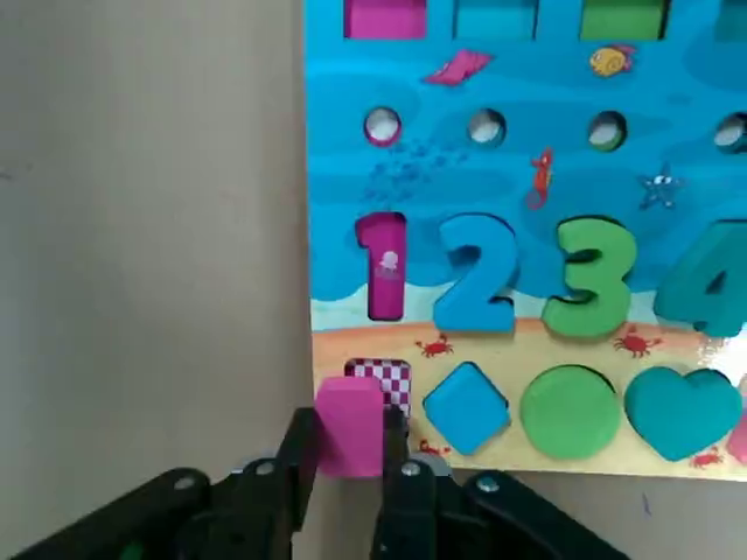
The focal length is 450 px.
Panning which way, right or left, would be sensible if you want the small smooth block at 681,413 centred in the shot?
Right
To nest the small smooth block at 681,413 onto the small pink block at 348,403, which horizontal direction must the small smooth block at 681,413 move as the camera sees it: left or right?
Left
